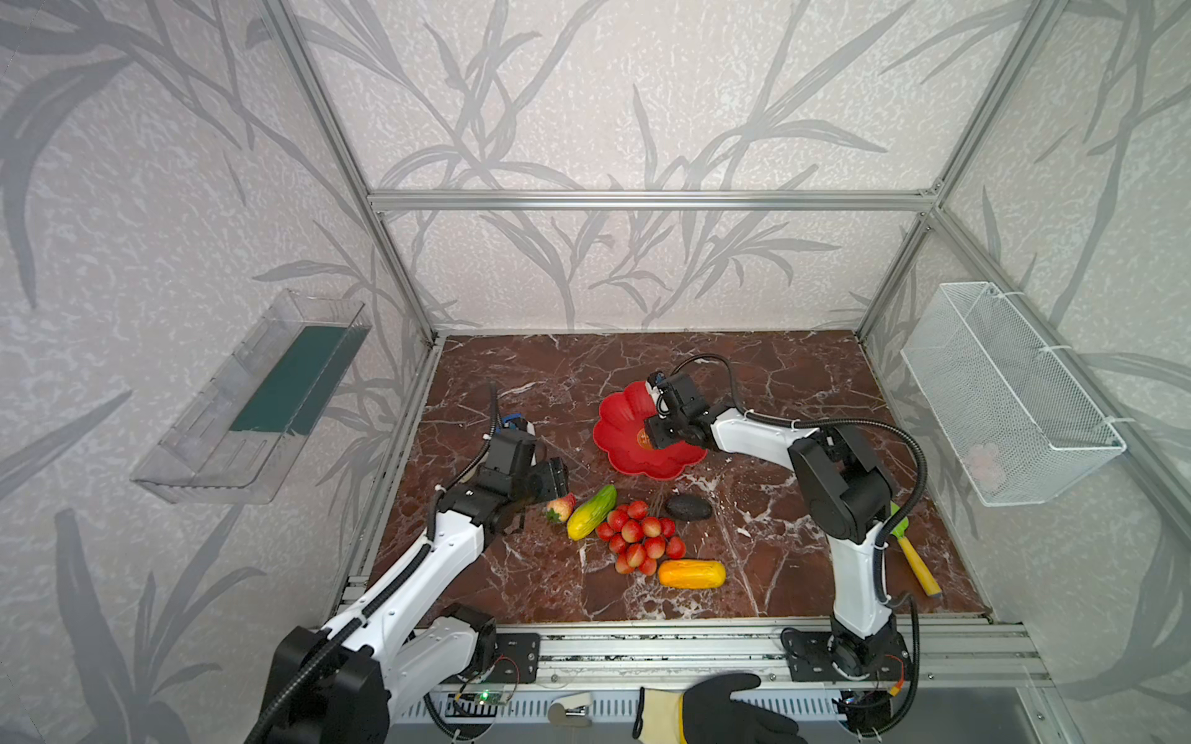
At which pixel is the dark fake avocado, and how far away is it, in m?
(685, 508), 0.874 m
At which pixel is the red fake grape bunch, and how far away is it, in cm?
(636, 541), 83.1 cm
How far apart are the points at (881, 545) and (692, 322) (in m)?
0.786
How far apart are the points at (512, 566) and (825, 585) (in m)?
0.578
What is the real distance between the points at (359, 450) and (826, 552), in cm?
97.5
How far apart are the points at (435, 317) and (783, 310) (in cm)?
94.3
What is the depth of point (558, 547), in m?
0.878
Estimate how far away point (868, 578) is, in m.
0.595
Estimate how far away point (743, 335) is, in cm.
124.1
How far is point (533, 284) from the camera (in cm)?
115.8
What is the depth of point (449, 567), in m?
0.524
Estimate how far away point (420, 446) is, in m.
1.020
